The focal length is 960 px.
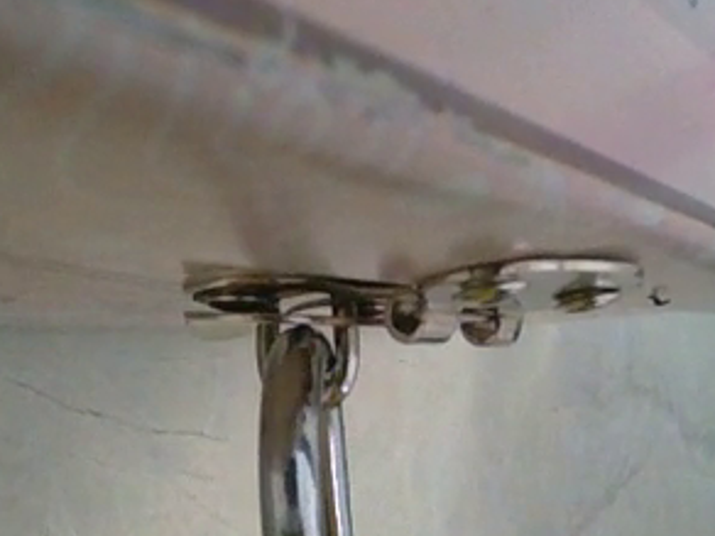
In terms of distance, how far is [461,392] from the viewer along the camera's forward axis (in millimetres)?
229

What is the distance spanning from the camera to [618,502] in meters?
0.31

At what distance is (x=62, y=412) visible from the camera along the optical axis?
0.13 meters

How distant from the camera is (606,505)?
301mm

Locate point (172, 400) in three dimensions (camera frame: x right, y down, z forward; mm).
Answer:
(-29, 21, 151)

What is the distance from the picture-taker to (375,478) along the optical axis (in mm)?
196

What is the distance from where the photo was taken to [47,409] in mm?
131

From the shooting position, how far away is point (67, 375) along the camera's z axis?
0.441ft

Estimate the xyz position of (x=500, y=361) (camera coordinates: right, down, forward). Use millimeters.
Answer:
(37, 24, 248)

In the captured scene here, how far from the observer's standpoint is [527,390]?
0.26 m

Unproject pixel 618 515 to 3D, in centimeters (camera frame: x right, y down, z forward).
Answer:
(8.6, 8.1, 31.1)

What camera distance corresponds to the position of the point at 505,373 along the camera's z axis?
24.9 cm
